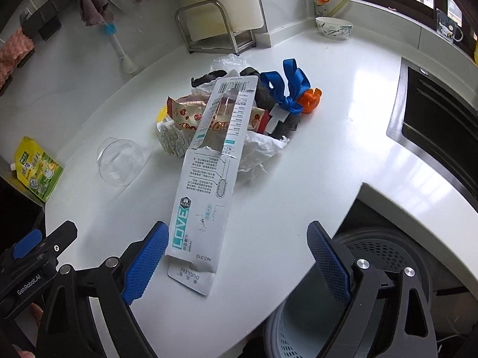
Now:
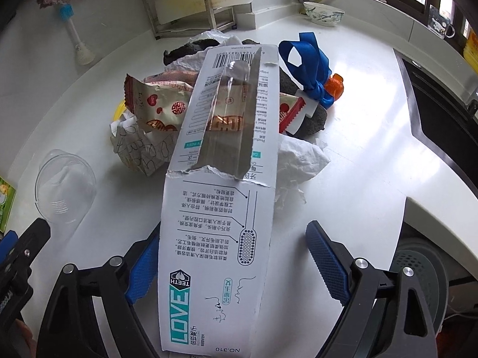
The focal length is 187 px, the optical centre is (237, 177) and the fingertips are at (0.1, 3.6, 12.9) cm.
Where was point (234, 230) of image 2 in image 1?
[215, 178]
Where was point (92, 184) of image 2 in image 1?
[140, 161]
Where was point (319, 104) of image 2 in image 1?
[290, 113]
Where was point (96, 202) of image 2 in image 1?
[142, 173]
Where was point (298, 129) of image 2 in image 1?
[274, 130]
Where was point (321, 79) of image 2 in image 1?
[292, 95]
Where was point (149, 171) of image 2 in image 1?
[180, 154]
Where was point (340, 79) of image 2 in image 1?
[317, 93]
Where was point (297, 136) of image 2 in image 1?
[272, 134]
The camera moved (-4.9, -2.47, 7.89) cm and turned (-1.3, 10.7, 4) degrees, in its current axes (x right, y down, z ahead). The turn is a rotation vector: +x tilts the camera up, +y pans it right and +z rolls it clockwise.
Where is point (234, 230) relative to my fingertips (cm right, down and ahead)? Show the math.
Same point in image 1: (215, 178)
Lens distortion: small
Without the rotation = (215, 178) rotated by (1.3, -10.7, -4) degrees = (178, 177)
Shift in x = 178 − 234 = -56 px
Pixels from centre = 178 − 237 = -59 px
Depth = (focal length × move right − pixels from centre × move ahead) ÷ shift = (187 × (-4.9) − (-59) × 7.89) ÷ (-56) = (-916.3 − (-465.51)) ÷ (-56) = -450.79 ÷ (-56) = 8.0 cm
Right of the camera = (x − centre x) × depth ÷ focal length = (234 − 237) × 8.0 ÷ 187 = -0.1 cm
Down from the camera = (y − centre y) × depth ÷ focal length = (230 − 177) × 8.0 ÷ 187 = 2.3 cm
Offset = (right, down, depth) − fingertips = (-0.1, 2.3, 8.0) − (0.1, 3.6, 12.9) = (-0.2, -1.3, -4.9) cm
Is that point where the fingertips would close? no
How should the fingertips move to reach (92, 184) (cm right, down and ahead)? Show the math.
Same point in image 1: (140, 161)
Lens distortion: too large to triangulate
Depth ≈ 15.7 cm
Right of the camera ≈ -15.7 cm
Down from the camera ≈ 0.7 cm
Offset = (right, down, depth) − fingertips = (-15.7, 0.7, 15.7) − (0.1, 3.6, 12.9) = (-15.8, -2.9, 2.8) cm
Is that point where the fingertips would close? no
